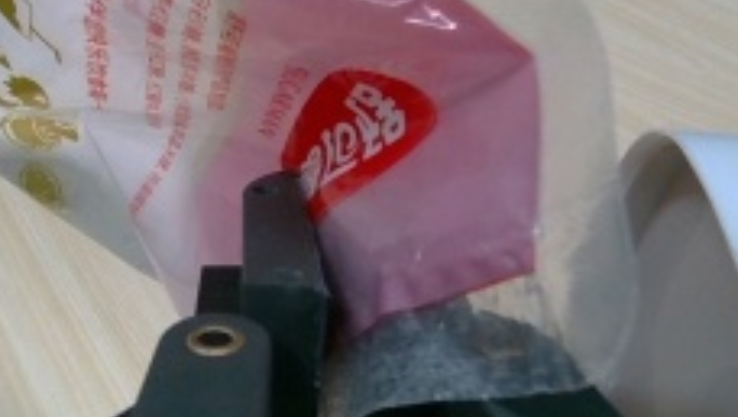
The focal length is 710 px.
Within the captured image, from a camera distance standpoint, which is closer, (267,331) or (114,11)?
(267,331)

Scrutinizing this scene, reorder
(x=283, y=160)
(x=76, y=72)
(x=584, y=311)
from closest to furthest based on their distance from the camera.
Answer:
(x=584, y=311)
(x=283, y=160)
(x=76, y=72)

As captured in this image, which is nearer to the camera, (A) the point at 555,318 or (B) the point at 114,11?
(A) the point at 555,318

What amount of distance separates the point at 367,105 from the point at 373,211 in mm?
13

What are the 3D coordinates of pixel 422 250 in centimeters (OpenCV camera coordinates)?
(0.6, 0.5, 8.0)

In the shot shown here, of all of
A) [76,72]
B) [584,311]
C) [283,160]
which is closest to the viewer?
[584,311]

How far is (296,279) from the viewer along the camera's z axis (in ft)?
0.258

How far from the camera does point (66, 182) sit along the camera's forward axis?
0.142 meters

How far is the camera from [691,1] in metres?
0.453

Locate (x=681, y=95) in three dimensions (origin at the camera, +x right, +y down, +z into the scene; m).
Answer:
(0.161, -0.060, 0.394)

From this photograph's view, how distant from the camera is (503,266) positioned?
0.076 meters

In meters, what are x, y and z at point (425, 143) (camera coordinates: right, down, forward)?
(0.006, -0.007, 0.083)

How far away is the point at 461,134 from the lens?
80 millimetres

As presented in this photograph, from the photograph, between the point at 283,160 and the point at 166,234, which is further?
the point at 166,234

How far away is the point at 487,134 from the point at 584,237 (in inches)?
0.58

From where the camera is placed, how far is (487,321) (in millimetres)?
76

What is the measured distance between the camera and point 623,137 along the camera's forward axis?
1.223 feet

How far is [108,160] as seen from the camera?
13.1 centimetres

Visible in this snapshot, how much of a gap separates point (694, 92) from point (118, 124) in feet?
1.139

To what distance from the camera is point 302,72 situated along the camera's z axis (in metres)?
0.092
